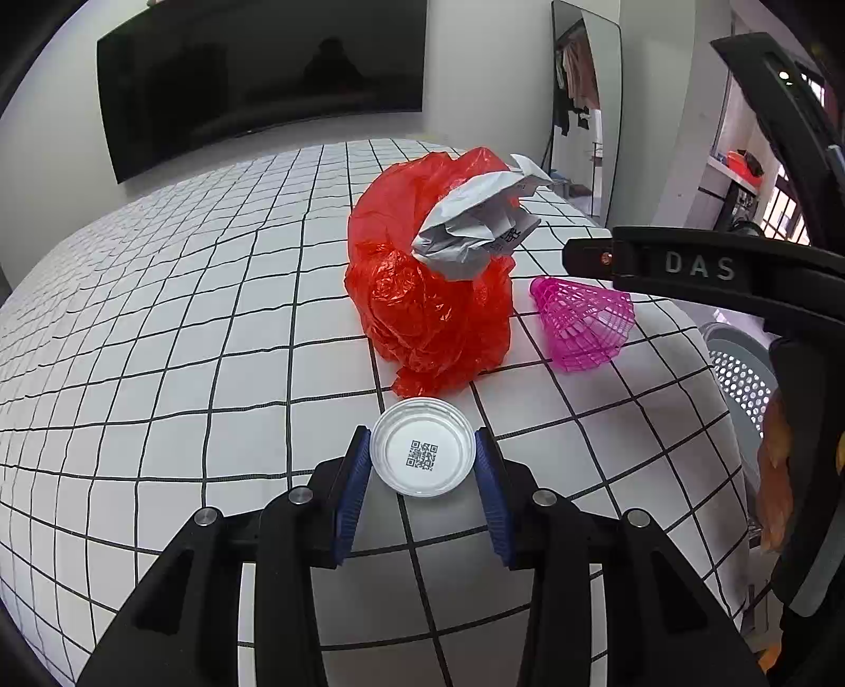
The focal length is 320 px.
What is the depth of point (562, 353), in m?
0.181
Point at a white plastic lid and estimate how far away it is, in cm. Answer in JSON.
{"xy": [423, 439], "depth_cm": 12.8}
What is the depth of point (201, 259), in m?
0.247
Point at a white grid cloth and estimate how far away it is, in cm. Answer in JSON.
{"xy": [186, 356], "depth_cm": 17.0}
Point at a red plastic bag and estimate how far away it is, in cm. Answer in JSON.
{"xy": [447, 332], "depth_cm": 11.3}
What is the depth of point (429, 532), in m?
0.116
